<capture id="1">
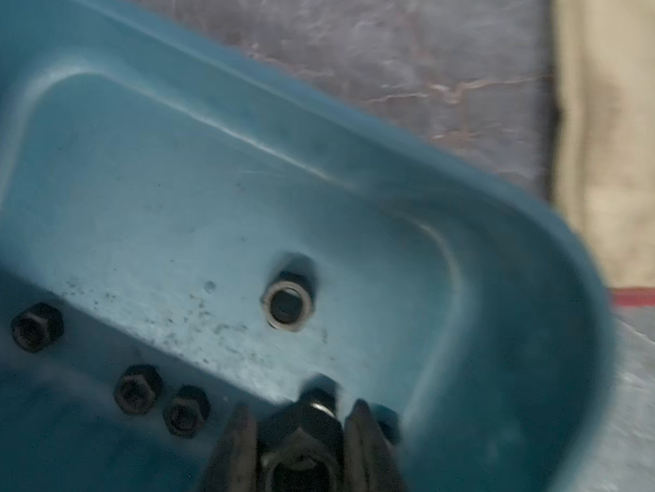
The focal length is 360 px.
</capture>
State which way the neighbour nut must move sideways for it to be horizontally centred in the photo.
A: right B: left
A: right
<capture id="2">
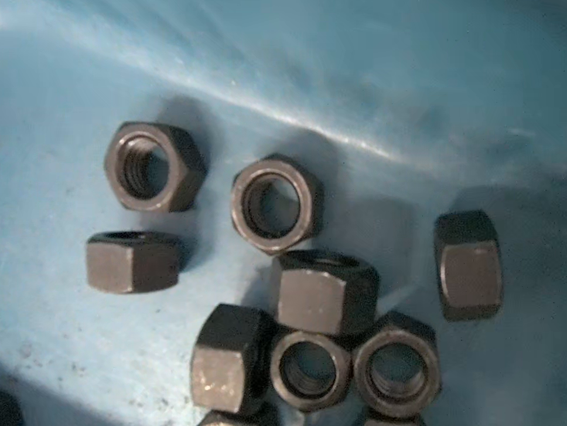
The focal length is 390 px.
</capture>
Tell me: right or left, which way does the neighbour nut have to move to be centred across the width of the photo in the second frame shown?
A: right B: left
A: right
